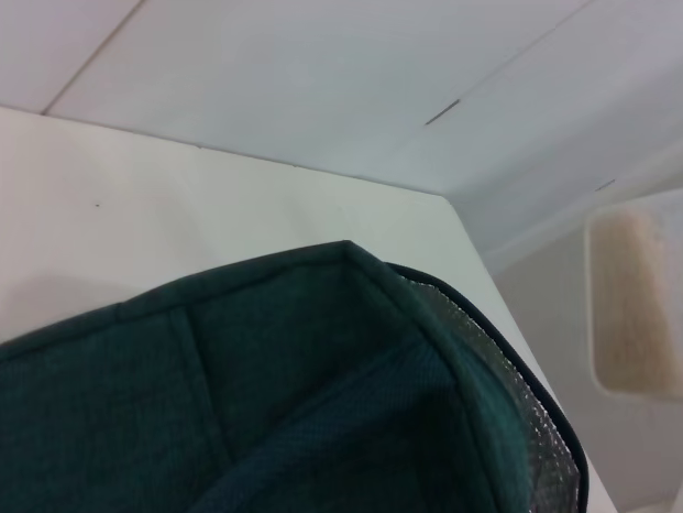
Comparing point (474, 285) with point (42, 309), the object at greater depth is point (474, 285).
The range from the camera to point (119, 271) is 42.4 centimetres.
The direct distance between point (495, 107) and point (474, 285) works out to 24.9 centimetres.
